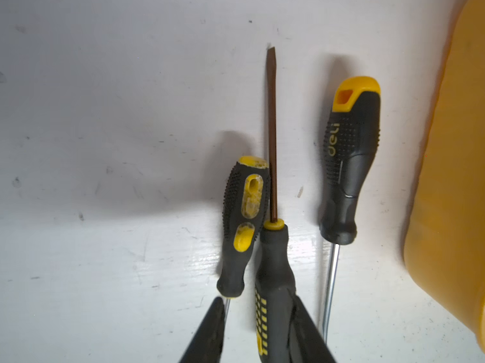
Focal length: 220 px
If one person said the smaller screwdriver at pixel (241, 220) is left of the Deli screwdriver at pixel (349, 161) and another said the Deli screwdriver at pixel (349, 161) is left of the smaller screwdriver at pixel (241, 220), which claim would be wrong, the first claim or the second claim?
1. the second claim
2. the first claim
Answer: 1
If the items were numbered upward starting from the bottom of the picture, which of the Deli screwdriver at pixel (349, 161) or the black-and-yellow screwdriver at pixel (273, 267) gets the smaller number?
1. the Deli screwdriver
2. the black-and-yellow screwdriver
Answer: 2
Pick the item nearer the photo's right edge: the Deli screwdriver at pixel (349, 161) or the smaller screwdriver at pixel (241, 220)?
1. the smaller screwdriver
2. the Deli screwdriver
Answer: 2
